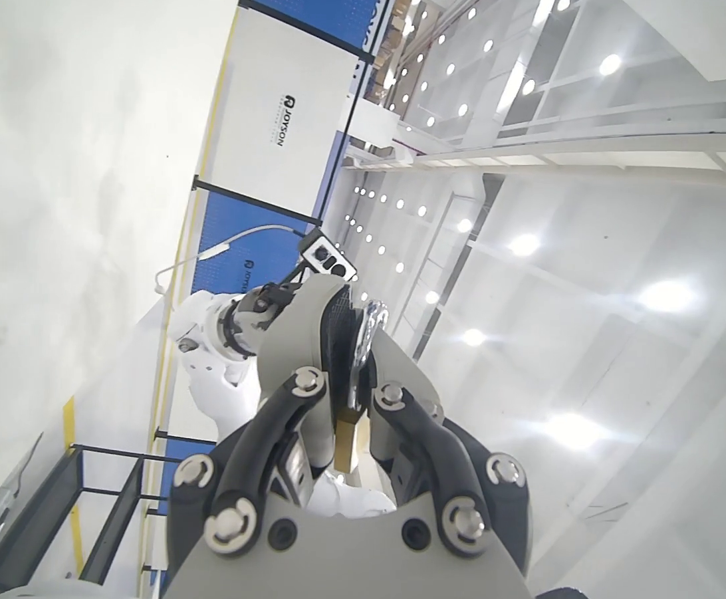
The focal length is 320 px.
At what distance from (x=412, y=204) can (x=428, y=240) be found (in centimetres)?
113.5

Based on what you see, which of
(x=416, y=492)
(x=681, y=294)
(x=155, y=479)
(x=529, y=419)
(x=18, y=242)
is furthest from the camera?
(x=529, y=419)

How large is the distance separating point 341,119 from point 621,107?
3634 millimetres

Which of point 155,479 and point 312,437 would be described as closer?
point 312,437

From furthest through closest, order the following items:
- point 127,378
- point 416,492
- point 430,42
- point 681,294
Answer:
point 430,42
point 681,294
point 127,378
point 416,492

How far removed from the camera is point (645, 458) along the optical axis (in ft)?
11.469

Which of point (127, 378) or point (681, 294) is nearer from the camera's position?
point (127, 378)

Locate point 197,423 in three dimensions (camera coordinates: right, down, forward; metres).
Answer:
(-2.114, 1.578, 3.890)

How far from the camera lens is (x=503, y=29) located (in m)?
5.399

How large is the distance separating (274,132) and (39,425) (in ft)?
9.504

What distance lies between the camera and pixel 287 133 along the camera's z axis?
2.729m

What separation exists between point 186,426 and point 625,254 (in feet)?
19.660

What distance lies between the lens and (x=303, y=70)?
257.0cm

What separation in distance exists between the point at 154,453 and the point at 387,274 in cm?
551.0

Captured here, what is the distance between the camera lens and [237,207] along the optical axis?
2909 mm

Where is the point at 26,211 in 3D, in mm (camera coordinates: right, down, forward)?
(-236, -62, 205)

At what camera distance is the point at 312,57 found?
8.340ft

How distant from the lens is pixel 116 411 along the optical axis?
2374mm

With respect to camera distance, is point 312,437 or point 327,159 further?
point 327,159

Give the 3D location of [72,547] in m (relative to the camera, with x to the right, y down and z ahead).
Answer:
(-2.131, 1.811, 2.007)

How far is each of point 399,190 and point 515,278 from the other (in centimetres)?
373.6

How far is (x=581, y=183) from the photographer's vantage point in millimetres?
4440

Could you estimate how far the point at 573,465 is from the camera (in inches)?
159.82
